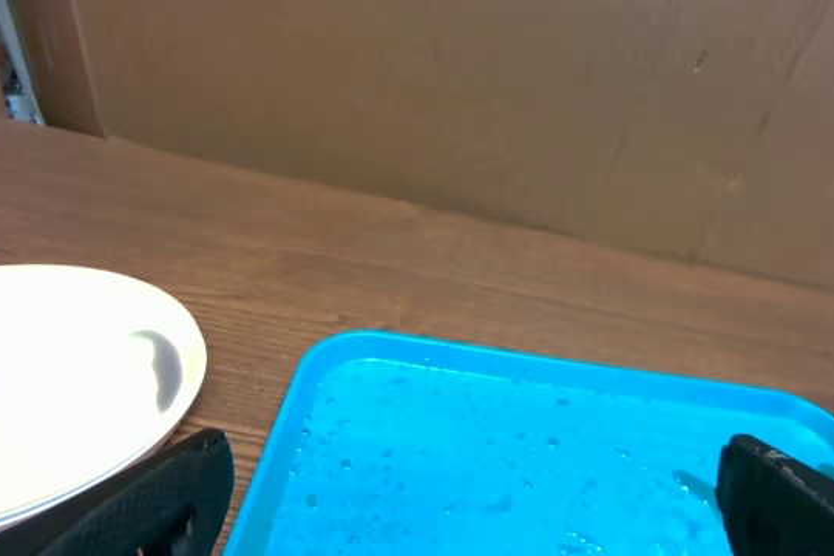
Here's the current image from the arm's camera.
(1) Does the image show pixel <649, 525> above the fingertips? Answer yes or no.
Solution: No
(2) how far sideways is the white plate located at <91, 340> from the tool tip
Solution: 23.9 cm to the left
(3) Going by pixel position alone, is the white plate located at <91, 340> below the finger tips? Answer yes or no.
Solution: No
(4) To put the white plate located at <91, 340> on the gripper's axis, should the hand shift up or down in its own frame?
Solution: Down
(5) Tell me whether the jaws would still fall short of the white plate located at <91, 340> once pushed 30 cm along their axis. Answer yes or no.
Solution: No
